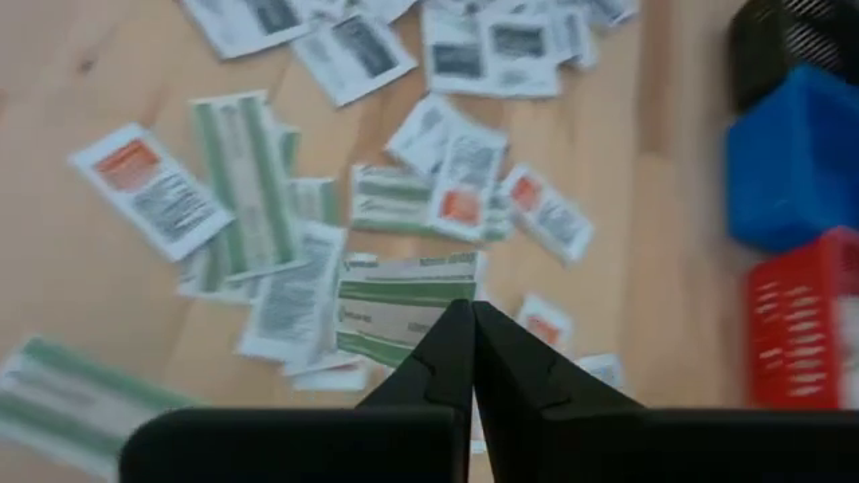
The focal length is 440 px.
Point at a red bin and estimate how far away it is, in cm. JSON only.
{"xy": [803, 283], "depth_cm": 25.2}
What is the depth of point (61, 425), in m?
0.160
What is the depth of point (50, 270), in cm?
17.1
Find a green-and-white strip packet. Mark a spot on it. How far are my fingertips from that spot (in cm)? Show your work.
Where the fingertips would meet: pixel (472, 316), depth ≈ 10.9 cm
Green-and-white strip packet: pixel (234, 120), depth ≈ 21.0 cm
Ahead = object depth − fingertip depth = 21.0 − 10.9 = 10.1 cm
Right of the fingertips ≈ -10.6 cm
Down from the fingertips ≈ -7.8 cm
Distance = √(ahead² + right² + down²) = √(10.1² + (-10.6)² + (-7.8)²) = 16.6 cm
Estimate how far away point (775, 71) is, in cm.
30.0
